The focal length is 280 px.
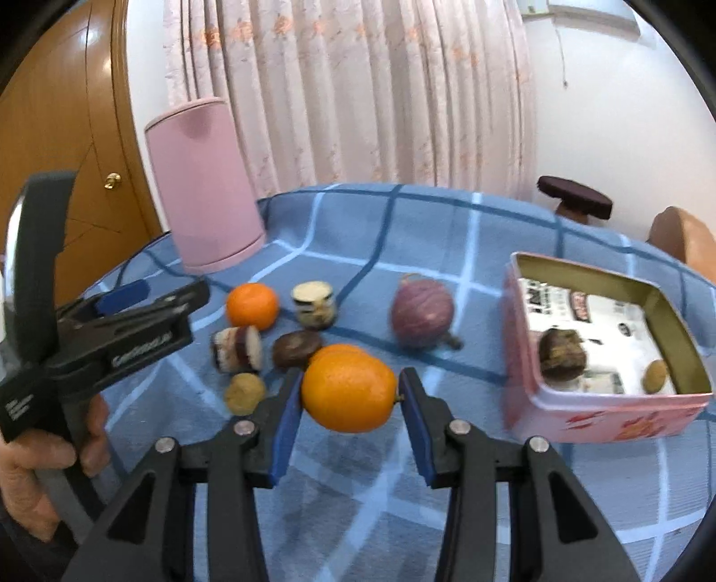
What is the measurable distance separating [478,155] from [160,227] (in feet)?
5.76

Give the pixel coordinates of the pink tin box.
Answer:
(595, 410)

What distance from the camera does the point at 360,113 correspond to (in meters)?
0.94

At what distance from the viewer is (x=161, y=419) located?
157mm

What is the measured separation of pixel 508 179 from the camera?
5.431 ft

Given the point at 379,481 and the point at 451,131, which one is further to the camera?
the point at 451,131

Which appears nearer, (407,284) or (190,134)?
(407,284)

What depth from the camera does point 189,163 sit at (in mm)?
252

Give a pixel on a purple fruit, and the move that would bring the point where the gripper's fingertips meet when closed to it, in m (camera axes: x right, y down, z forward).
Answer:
(422, 313), offset (0.045, -0.032, 0.042)

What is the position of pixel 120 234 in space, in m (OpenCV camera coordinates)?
(-0.844, -0.264, 0.717)

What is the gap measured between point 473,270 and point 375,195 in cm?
15.8

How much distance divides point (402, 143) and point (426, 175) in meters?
0.20

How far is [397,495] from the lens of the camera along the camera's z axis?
116mm

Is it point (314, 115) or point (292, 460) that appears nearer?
point (292, 460)

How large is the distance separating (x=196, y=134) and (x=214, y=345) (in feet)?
0.82

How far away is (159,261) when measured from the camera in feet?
1.21

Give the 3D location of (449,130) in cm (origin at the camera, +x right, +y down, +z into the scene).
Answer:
(53.4, -94.7, 118.0)

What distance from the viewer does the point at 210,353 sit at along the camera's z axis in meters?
0.21

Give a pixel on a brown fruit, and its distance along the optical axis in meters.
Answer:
[562,355], 0.139 meters

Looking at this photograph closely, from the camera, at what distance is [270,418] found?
8.1 centimetres

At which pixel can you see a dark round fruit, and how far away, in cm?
(296, 348), 17.8 cm
